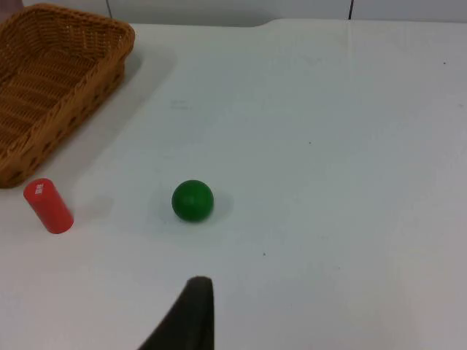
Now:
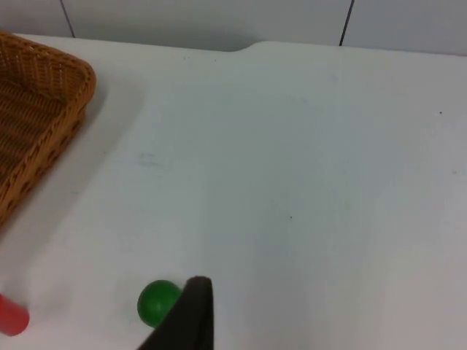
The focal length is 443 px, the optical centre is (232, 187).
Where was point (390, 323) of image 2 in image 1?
[407, 221]
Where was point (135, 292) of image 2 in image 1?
[168, 201]
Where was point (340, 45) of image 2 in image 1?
[348, 19]
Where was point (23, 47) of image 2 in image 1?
[73, 16]
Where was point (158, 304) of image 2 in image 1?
[192, 198]
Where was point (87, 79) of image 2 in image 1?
[128, 33]
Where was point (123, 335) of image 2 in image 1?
[158, 232]
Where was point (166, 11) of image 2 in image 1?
out of view
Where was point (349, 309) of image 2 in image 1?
[367, 211]
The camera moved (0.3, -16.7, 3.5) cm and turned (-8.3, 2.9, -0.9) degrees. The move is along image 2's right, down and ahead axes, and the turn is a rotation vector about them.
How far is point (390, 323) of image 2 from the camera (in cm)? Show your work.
Match in image 1: (407, 221)
Lens distortion: small
With the camera's turn undone = (407, 221) rotated by (8.3, -2.9, 0.9) degrees = (381, 159)
Parallax in y = 159 − 323 = -164 px
Pixels from centre = 159 − 187 = -28 px
Depth = (focal length × move down − pixels from centre × move ahead) / parallax = (443 × (-16.7) − (-28) × 3.5) / (-164) = (-7398.1 − (-98)) / (-164) = -7300.1 / (-164) = 44.5 cm
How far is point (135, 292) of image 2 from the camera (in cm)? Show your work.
Match in image 1: (168, 201)
Lens distortion: small
With the camera's turn undone = (168, 201) rotated by (8.3, -2.9, 0.9) degrees = (145, 135)
Parallax in y = 135 − 292 = -157 px
Pixels from centre = 135 − 187 = -52 px
Depth = (focal length × move down − pixels from centre × move ahead) / parallax = (443 × (-16.7) − (-52) × 3.5) / (-157) = (-7398.1 − (-182)) / (-157) = -7216.1 / (-157) = 46.0 cm
